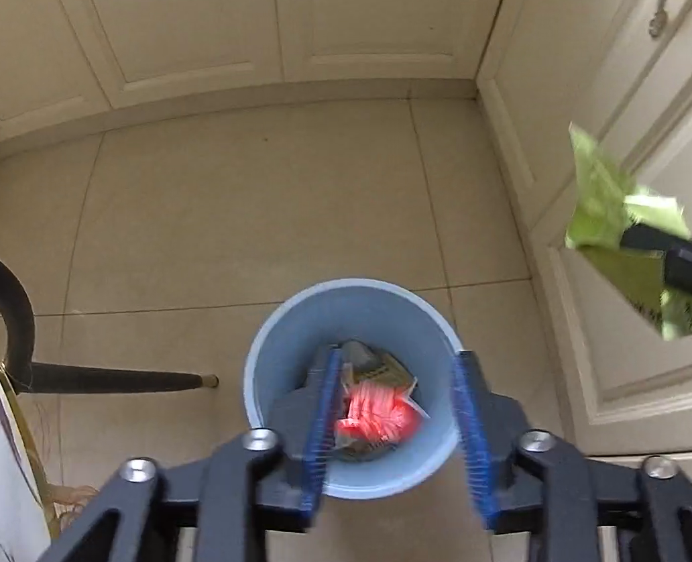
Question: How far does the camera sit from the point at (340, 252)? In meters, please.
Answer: Around 0.800 m.

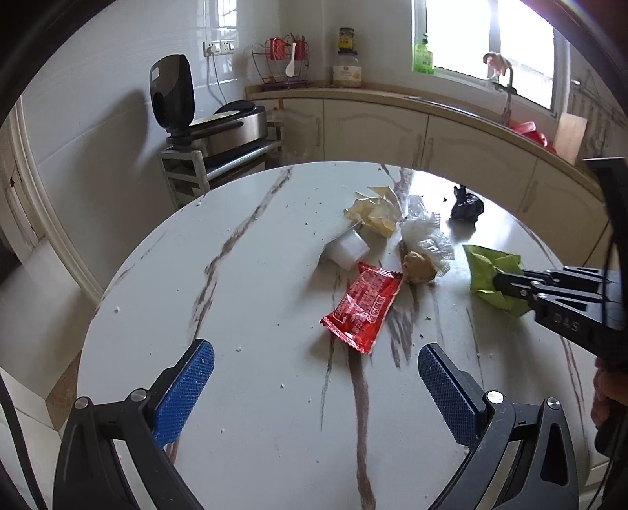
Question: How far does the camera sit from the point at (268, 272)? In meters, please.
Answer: Around 0.234 m.

